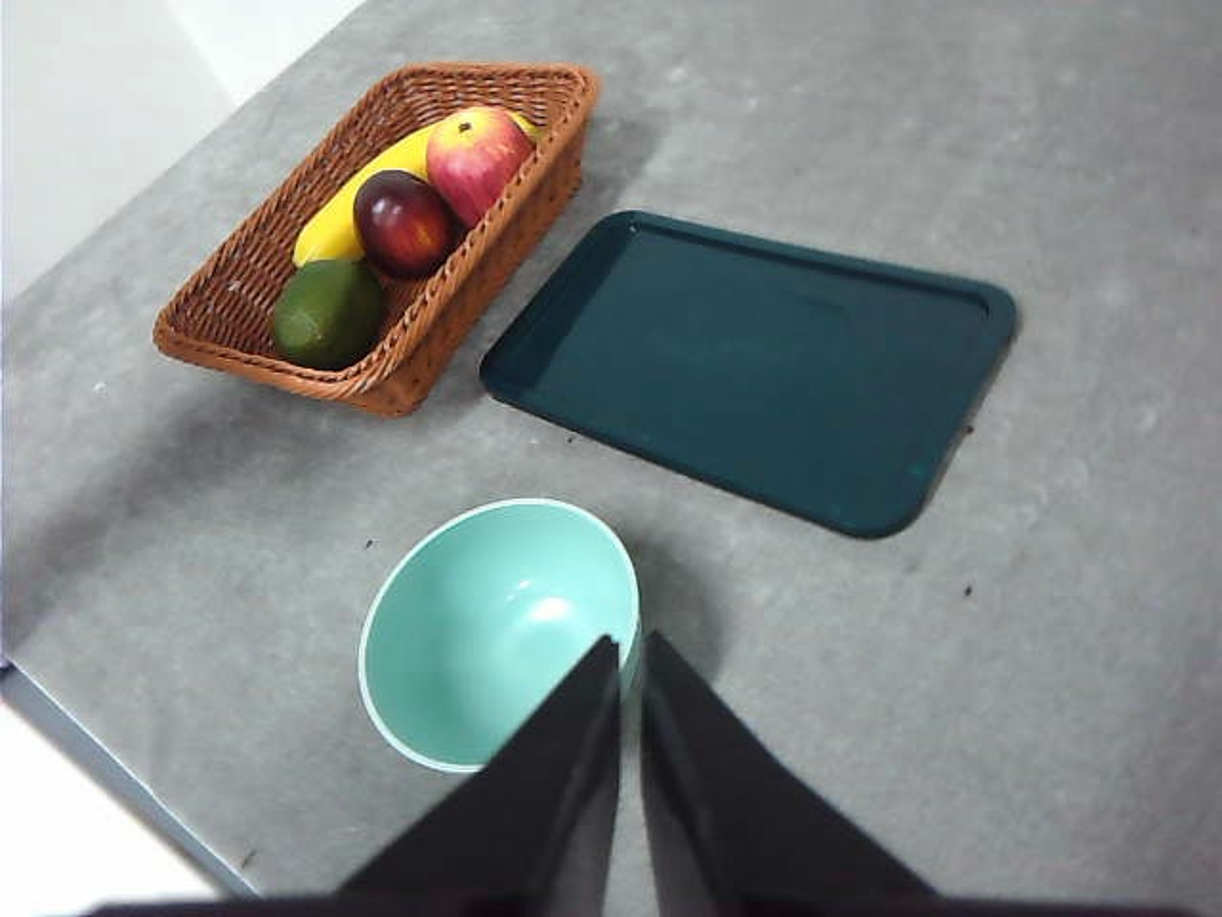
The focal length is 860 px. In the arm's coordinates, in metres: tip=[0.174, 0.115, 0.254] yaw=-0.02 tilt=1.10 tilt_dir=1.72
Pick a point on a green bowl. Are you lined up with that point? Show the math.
Green bowl: at (493, 606)
Going straight down, the gripper lands: below the image
Gap right in the image ≈ -0.134 m
Gap up in the image ≈ 0.150 m
Image right, in the arm's axes = (cos(yaw), sin(yaw)) = (cos(-0.02), sin(-0.02)) = (1.000, -0.020)
Image up, in the arm's axes = (-sin(yaw), cos(yaw)) = (0.020, 1.000)
Move = gap right × image right + gap up × image up = -0.134 × (1.000, -0.020) + 0.150 × (0.020, 1.000) = (-0.131, 0.153) m
Target = tip + move = (0.174, 0.115) + (-0.131, 0.153) = (0.043, 0.268) m
Distance to move = √((-0.131)² + 0.153²) = 0.201 m
Lined up (within 0.02 m)? 0.201 ≥ 0.02, so no
